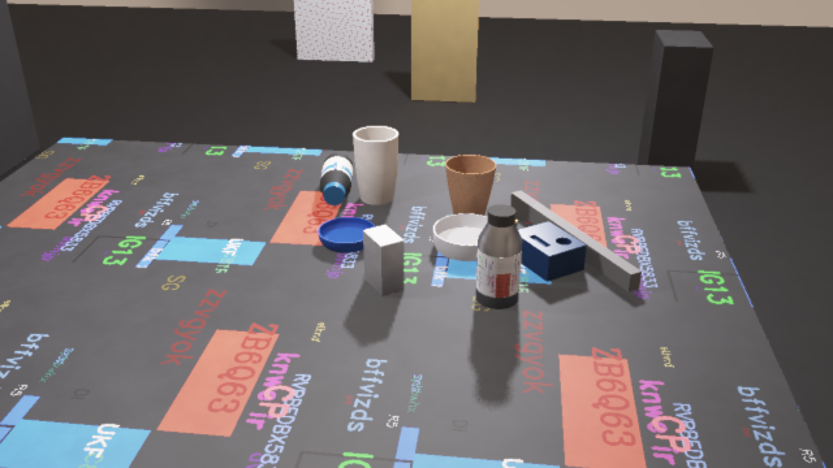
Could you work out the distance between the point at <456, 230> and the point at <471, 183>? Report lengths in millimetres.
approx. 64 mm
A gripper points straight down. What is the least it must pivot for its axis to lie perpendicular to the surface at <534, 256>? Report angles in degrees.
approx. 89 deg
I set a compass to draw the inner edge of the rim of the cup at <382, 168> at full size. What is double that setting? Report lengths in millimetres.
approx. 57 mm
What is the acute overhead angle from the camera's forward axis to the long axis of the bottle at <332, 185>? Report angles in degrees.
approx. 2 deg
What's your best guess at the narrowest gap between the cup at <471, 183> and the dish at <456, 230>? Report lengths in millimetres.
approx. 12 mm
